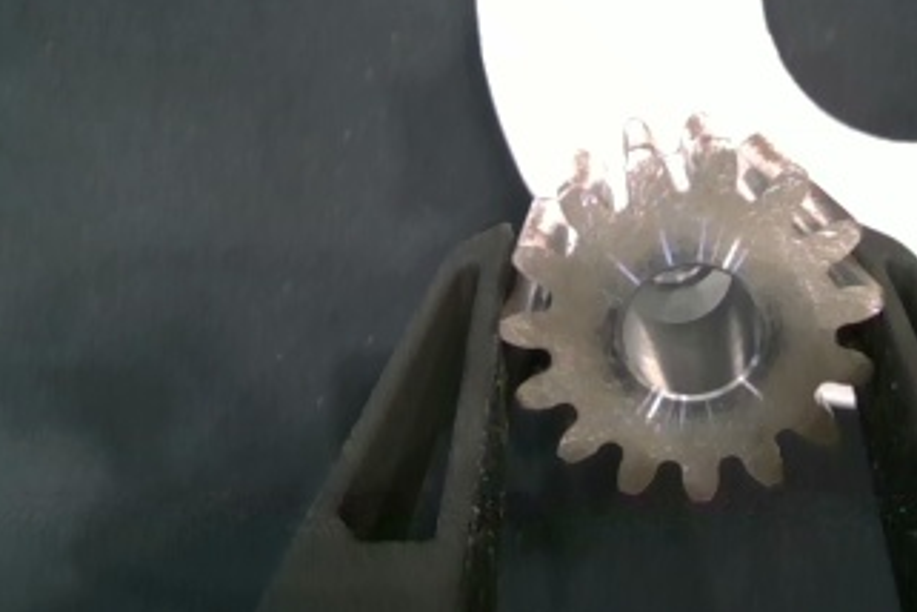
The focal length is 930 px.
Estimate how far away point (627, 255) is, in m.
0.099
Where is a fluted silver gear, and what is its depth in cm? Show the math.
Location: (672, 378)
Edge pixels: (663, 463), (724, 142)
Size in pixels = √((724 − 663)² + (463 − 142)²) = 327 px
Actual size ≈ 3.6 cm
Depth = focal length × actual size ÷ size in pixels = 930 × 3.6 ÷ 327 = 10.2 cm
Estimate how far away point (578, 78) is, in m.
0.145
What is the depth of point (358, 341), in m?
0.162
